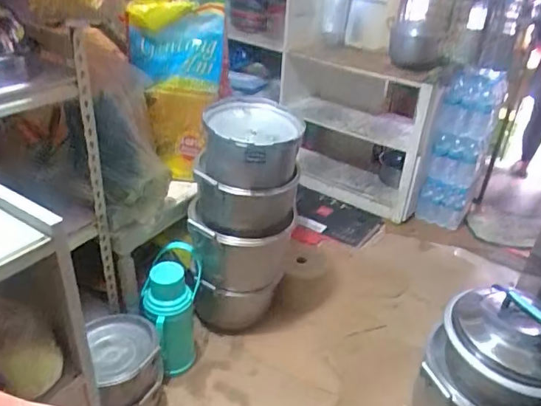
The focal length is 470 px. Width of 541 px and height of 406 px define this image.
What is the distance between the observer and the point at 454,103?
2.240 meters

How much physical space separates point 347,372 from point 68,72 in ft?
4.173

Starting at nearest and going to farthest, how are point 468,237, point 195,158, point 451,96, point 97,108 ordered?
point 97,108 → point 195,158 → point 451,96 → point 468,237

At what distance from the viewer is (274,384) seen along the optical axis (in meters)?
1.570

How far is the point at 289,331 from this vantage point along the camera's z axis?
69.20 inches

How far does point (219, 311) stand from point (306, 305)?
336mm

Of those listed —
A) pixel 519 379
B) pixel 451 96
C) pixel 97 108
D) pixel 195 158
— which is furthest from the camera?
pixel 451 96

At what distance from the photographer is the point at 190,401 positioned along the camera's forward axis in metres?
1.463

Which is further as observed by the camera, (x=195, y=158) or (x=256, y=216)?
(x=195, y=158)

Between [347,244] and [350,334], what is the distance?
686 millimetres

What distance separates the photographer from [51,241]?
2.895 feet

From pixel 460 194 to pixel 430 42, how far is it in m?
0.803

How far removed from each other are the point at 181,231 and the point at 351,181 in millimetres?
1335

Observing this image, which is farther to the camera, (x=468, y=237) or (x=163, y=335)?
(x=468, y=237)

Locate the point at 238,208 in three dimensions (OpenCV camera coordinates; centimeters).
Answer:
(-9.8, 1.7, 146.8)

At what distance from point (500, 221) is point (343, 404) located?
1488mm

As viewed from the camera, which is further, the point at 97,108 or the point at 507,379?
the point at 97,108

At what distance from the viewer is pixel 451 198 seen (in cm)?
243.4

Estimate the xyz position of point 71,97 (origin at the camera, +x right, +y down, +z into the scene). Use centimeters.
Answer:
(-52.2, -27.9, 126.4)

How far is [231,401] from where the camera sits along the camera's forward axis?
1498mm

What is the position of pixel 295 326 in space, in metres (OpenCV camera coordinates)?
(0.096, 0.468, 1.774)

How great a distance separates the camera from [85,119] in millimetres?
1296

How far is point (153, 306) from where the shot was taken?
4.817 feet
